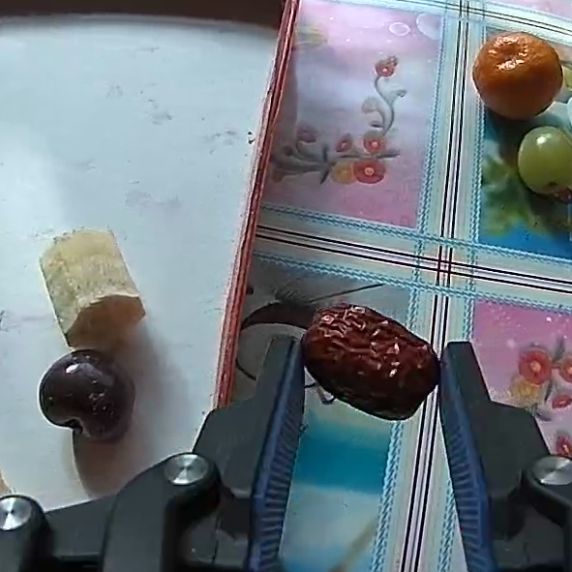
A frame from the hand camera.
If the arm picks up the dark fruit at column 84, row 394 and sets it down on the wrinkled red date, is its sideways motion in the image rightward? yes
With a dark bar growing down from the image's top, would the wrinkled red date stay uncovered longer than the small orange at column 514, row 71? yes
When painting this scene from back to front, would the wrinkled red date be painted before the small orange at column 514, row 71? no
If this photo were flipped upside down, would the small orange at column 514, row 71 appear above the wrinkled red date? no
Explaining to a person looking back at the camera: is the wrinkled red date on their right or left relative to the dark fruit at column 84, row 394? left
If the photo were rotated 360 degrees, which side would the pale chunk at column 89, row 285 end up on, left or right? left
